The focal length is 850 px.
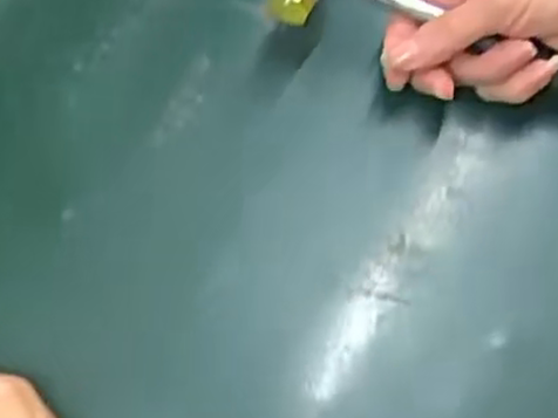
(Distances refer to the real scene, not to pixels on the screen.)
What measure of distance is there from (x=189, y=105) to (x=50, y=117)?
0.07m

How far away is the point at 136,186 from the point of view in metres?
0.45

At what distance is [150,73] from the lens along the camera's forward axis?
1.549 ft

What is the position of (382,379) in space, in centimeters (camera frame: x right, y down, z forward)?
(5.7, 9.3, 45.7)

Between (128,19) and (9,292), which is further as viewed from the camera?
(128,19)

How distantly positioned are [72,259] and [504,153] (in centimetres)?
23.3

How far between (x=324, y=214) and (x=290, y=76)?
0.08 meters

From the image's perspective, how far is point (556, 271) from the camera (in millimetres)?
451

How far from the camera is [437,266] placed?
45.8cm

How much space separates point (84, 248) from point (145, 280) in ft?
0.11

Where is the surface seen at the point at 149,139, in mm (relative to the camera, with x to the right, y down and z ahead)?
(-68, -36, 458)

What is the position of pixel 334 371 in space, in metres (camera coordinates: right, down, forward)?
(0.030, 0.089, 0.458)

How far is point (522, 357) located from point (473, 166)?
10.8 centimetres

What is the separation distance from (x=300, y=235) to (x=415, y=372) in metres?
0.10

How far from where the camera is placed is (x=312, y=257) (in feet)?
1.51

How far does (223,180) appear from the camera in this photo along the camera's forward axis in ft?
1.51

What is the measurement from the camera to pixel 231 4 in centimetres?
49.2

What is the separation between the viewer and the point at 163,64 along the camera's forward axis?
475 mm

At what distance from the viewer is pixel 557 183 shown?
1.458 ft

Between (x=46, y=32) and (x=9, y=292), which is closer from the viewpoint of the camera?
(x=9, y=292)
